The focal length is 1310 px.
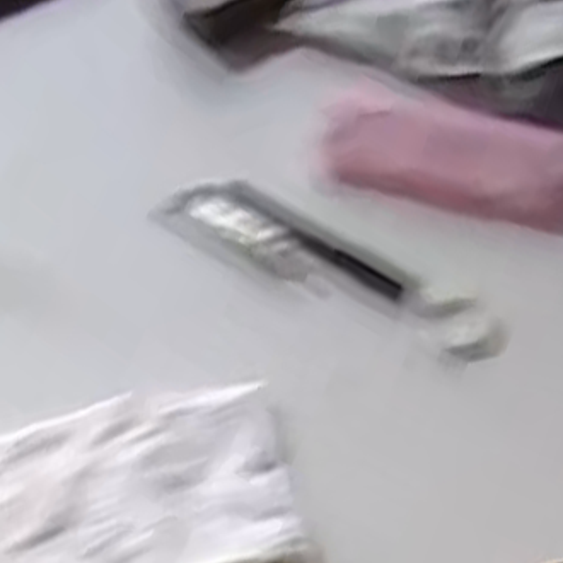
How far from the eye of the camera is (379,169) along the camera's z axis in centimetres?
83.7

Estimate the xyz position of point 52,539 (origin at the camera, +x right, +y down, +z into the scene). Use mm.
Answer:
(-114, 129, 655)

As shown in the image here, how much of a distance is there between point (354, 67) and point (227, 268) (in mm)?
176

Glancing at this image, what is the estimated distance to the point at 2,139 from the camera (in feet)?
2.756

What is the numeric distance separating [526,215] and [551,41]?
13.7 centimetres

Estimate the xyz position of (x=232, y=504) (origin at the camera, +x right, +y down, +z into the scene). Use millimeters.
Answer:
(-25, 113, 662)

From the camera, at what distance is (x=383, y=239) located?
0.788 meters

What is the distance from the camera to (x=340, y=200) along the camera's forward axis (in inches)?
31.67

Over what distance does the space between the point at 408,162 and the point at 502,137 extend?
0.061 metres

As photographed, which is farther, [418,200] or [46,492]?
[418,200]

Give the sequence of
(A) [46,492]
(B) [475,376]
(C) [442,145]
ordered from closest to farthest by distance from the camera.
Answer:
(A) [46,492] → (B) [475,376] → (C) [442,145]

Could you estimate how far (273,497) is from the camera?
2.172 ft

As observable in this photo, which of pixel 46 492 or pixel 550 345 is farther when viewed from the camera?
pixel 550 345

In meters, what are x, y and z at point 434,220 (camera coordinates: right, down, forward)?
(0.092, -0.036, 0.790)

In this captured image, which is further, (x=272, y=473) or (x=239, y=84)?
(x=239, y=84)

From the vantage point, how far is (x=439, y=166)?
828mm

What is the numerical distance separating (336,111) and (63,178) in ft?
0.577

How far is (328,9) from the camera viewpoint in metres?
0.906

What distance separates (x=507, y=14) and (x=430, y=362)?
28.7 centimetres

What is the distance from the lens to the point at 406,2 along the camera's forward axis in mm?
936

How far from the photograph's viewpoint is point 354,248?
79.4cm

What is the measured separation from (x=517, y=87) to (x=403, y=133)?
8.1 cm

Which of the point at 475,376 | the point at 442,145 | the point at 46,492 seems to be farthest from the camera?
the point at 442,145
